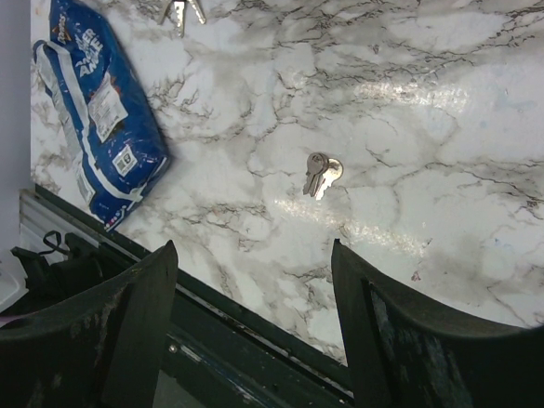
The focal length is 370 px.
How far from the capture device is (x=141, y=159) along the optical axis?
406mm

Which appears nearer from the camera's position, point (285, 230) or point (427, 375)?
point (427, 375)

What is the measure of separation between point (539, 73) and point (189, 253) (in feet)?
1.223

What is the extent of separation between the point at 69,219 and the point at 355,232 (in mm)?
513

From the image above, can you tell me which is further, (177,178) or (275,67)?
(177,178)

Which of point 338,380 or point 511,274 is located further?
point 338,380

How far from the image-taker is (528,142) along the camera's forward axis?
0.785 feet

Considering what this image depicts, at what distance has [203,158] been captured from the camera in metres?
0.411

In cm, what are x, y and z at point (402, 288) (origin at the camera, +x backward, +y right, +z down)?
(-9.8, 3.5, 2.3)

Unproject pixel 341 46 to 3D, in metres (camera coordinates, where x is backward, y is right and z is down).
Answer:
(-0.304, 0.058, -0.131)

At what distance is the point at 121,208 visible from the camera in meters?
0.467

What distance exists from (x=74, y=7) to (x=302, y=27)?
1.073 feet

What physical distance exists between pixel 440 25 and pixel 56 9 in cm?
46.8

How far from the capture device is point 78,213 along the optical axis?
0.594m

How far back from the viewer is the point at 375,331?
0.090 m

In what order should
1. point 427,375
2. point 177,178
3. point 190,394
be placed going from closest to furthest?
point 427,375 < point 177,178 < point 190,394

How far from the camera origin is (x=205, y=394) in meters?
0.454

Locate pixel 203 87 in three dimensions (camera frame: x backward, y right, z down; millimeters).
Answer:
(-398, -75, -127)

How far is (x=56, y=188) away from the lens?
0.623 metres

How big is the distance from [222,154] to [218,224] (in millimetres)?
78

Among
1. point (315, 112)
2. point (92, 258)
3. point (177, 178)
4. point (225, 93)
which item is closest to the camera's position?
point (315, 112)

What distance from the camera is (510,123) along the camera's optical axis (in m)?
0.244

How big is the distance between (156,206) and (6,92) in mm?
409
